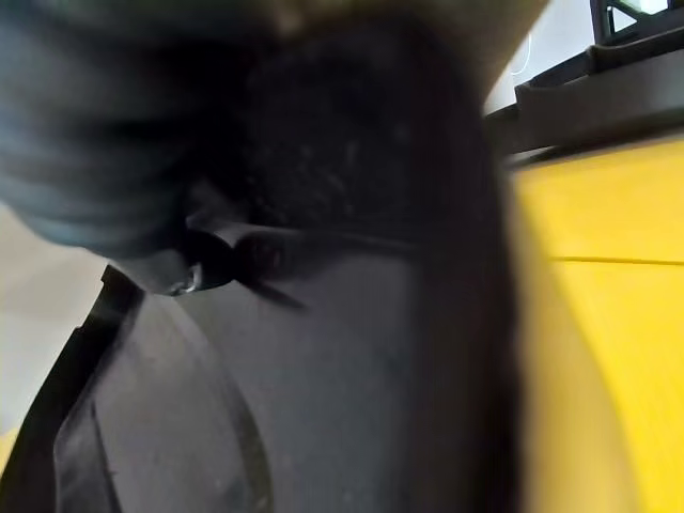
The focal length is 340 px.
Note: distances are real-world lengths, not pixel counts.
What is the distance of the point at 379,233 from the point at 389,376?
5.2cm

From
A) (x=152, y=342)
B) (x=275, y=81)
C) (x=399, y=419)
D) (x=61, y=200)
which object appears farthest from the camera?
(x=152, y=342)

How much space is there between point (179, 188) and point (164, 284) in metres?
0.063

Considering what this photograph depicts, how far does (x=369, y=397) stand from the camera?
118 millimetres

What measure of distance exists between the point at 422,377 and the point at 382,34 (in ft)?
0.336

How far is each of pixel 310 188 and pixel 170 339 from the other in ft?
0.326

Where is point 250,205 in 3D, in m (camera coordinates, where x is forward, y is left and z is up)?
(0.120, 0.027, 0.024)

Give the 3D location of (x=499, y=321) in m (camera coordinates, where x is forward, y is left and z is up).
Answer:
(0.131, -0.067, -0.019)

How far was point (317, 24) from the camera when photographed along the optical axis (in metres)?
0.080

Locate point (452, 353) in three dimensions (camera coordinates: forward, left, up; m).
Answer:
(0.119, -0.045, -0.028)

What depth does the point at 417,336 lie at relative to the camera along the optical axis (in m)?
0.111

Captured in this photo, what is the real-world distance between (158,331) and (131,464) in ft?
0.186

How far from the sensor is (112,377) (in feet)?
0.529

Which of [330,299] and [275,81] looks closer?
[275,81]

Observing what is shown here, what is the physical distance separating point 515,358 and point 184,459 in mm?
138

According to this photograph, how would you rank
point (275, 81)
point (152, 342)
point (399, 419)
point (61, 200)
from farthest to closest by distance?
1. point (152, 342)
2. point (399, 419)
3. point (275, 81)
4. point (61, 200)

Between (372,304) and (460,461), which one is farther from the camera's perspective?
(372,304)

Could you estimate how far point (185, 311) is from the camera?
152 millimetres

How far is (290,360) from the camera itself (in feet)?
0.429

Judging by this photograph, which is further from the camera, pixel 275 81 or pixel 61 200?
pixel 275 81

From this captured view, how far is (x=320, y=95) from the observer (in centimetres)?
9.7

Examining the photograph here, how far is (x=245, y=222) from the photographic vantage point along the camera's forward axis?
0.127 meters

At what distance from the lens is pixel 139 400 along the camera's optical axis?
15.8 centimetres
